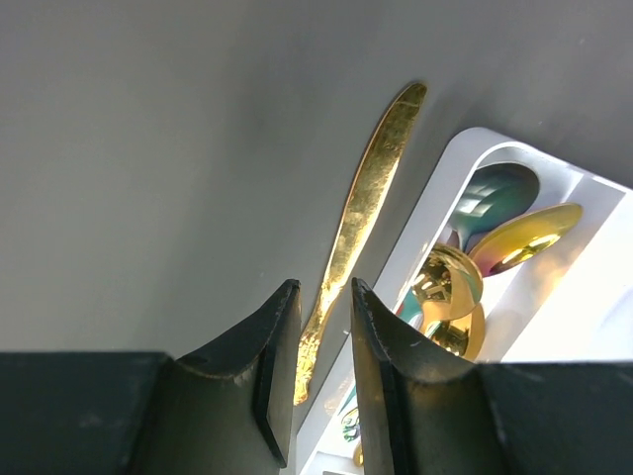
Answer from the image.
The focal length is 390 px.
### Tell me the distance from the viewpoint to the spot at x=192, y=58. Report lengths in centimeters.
approx. 18 cm

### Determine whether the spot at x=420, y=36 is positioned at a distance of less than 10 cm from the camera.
no

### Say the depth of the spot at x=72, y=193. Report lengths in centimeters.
approx. 20 cm

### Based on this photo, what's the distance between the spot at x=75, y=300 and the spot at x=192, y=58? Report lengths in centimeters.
approx. 16 cm

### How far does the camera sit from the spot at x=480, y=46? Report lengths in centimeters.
approx. 18 cm

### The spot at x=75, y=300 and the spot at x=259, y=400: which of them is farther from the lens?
the spot at x=75, y=300

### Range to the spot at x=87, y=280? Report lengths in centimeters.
approx. 23 cm

